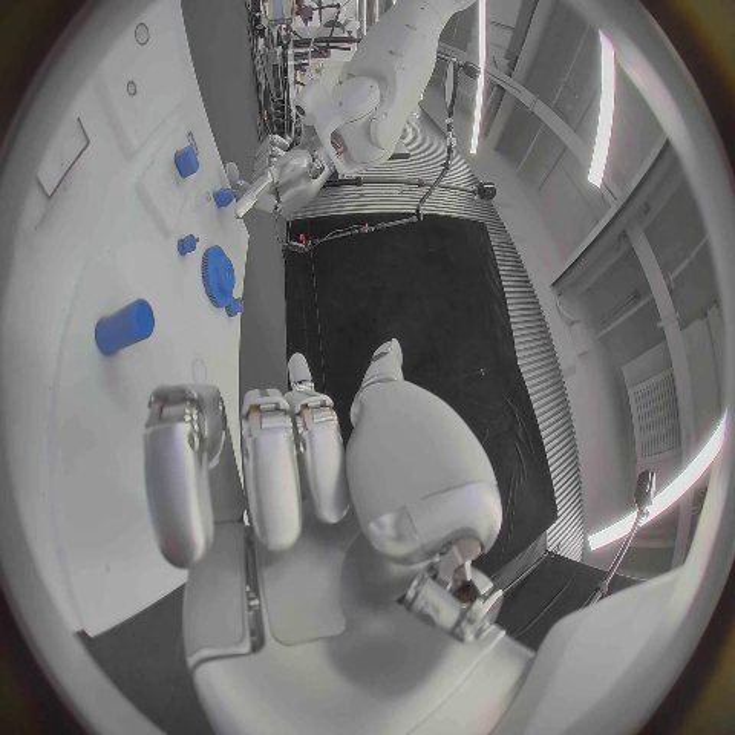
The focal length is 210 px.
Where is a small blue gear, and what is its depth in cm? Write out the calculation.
Location: (218, 271)
Opposite edges: (218, 245), (218, 307)
Span in pixels = 307 − 245 = 62 px
Real span ≈ 6.2 cm
Depth = focal length × real span ÷ span in pixels = 210 × 6.2 ÷ 62 = 21.0 cm
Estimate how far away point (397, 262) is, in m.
1.054
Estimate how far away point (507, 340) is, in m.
1.089
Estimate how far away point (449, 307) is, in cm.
105.5
